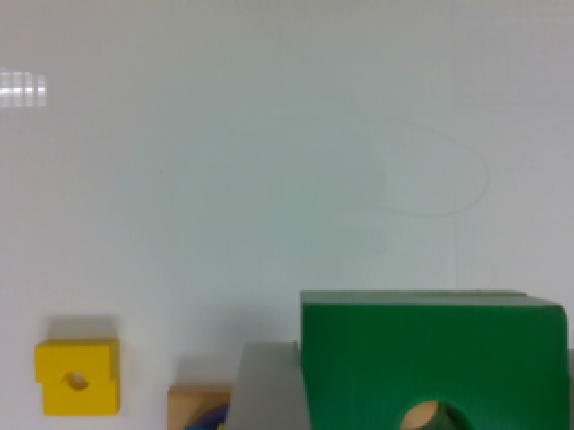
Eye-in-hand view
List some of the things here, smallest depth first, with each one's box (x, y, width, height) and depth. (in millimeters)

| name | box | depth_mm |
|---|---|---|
| wooden block | [167, 385, 66, 45] | 353 |
| yellow block | [36, 339, 84, 77] | 369 |

